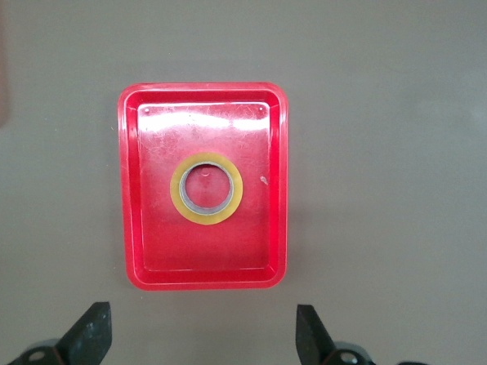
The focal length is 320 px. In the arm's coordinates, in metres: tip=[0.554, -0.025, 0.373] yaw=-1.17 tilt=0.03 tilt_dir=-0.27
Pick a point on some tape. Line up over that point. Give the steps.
Tape: pixel (203, 215)
Where the gripper would land: (214, 216)
Error right in the image ≈ -0.018 m
Error up in the image ≈ 0.001 m
Image right, in the arm's axes = (cos(yaw), sin(yaw)) = (cos(-1.17), sin(-1.17)) = (0.390, -0.921)
Image up, in the arm's axes = (-sin(yaw), cos(yaw)) = (0.921, 0.390)
Move = error right × image right + error up × image up = -0.018 × (0.390, -0.921) + 0.001 × (0.921, 0.390) = (-0.006, 0.017) m
New position = tip + move = (0.554, -0.025) + (-0.006, 0.017) = (0.548, -0.008) m
Length of the move = √((-0.006)² + 0.017²) = 0.018 m
Lined up before moving (within 0.02 m)? 0.018 < 0.02, so yes
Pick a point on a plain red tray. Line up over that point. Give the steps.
Plain red tray: pixel (170, 122)
Where the gripper would land: (214, 216)
Error right in the image ≈ -0.071 m
Error up in the image ≈ 0.151 m
Image right, in the arm's axes = (cos(yaw), sin(yaw)) = (cos(-1.17), sin(-1.17)) = (0.390, -0.921)
Image up, in the arm's axes = (-sin(yaw), cos(yaw)) = (0.921, 0.390)
Move = error right × image right + error up × image up = -0.071 × (0.390, -0.921) + 0.151 × (0.921, 0.390) = (0.111, 0.124) m
New position = tip + move = (0.554, -0.025) + (0.111, 0.124) = (0.665, 0.099) m
Length of the move = √(0.111² + 0.124²) = 0.166 m
Lined up before moving (within 0.02 m)? 0.166 ≥ 0.02, so no
